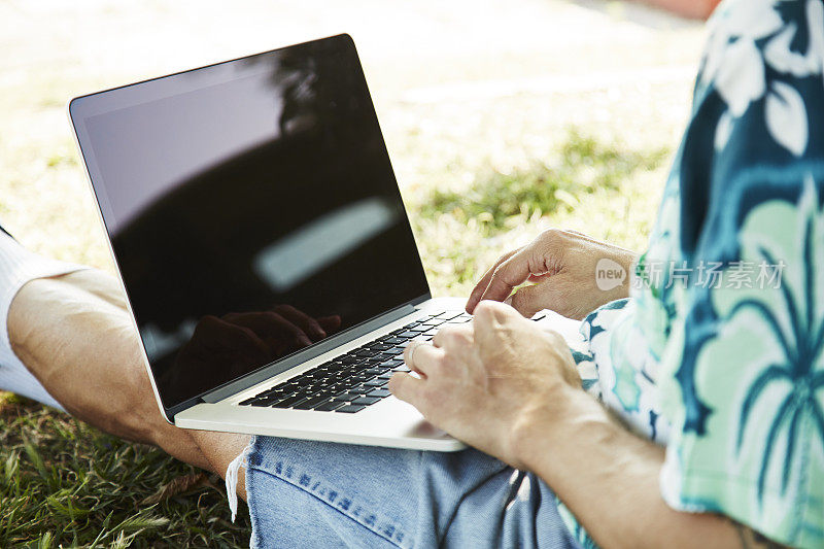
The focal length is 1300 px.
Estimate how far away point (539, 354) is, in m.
0.927
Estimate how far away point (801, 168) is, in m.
0.773
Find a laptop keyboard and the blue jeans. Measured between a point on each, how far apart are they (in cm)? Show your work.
Laptop keyboard: pixel (355, 371), depth ≈ 106.8 cm
Blue jeans: pixel (395, 499), depth ≈ 95.0 cm
Difference across the image ≈ 9.1 cm
Depth difference = 106.8 - 95.0 = 11.8 cm
Distance = sqrt(difference across the image^2 + depth difference^2) = sqrt(9.1^2 + 11.8^2) = 14.9 cm
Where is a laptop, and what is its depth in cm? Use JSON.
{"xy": [266, 245], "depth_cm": 110.6}
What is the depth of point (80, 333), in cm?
126.9
